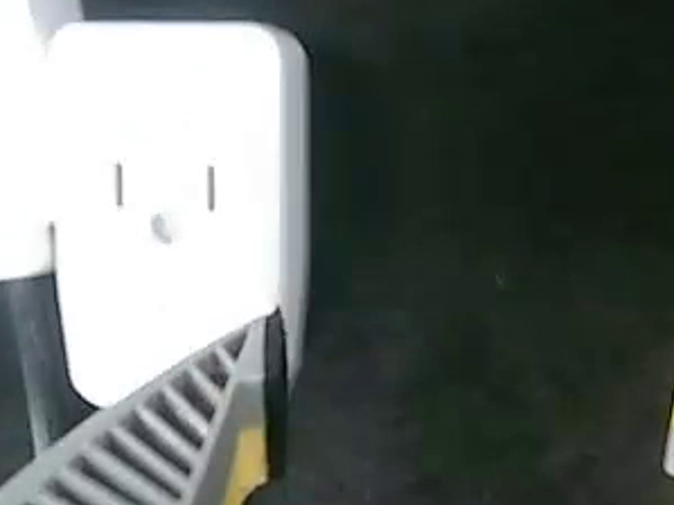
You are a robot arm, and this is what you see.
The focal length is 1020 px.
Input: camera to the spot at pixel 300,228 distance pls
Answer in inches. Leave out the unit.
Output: 5.3
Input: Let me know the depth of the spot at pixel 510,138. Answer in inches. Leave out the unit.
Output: 5.6
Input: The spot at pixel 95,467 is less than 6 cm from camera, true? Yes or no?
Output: No
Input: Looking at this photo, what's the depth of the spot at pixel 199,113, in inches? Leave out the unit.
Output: 4.9
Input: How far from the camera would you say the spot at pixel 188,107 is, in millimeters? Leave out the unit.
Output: 125
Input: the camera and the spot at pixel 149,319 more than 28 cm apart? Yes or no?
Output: No
